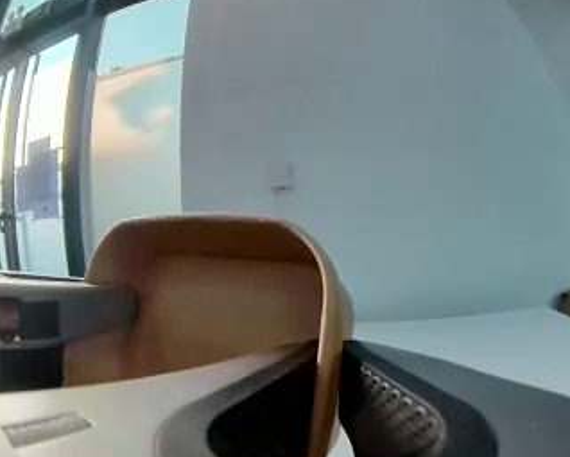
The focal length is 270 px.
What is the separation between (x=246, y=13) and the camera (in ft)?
2.842

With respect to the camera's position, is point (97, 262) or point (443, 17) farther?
point (443, 17)

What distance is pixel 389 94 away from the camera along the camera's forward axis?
803mm

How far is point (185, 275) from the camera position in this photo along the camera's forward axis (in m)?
0.171

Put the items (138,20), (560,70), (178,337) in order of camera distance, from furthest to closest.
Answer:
1. (138,20)
2. (560,70)
3. (178,337)

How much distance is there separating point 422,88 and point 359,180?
39.7 cm

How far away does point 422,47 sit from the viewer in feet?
2.493

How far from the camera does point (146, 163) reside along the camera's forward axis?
1360mm

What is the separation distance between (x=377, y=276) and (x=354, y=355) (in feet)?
2.735

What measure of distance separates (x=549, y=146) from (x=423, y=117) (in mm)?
537

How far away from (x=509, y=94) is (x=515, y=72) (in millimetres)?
104

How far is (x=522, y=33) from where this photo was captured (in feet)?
2.170

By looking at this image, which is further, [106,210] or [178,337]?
[106,210]

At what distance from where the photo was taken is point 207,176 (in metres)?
0.947

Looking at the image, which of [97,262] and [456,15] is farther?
[456,15]

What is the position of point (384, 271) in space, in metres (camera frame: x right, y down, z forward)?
(0.329, 0.148, 0.860)

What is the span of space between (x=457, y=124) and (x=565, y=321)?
720 millimetres

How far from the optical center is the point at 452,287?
32.07 inches

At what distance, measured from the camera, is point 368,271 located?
871 mm

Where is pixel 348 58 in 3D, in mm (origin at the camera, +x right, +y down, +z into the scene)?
(202, -591, 816)

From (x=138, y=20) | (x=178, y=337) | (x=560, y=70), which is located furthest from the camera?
(x=138, y=20)

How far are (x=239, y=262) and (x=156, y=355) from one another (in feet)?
0.294

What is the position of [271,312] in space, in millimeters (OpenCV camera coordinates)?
(-8, 45, 143)
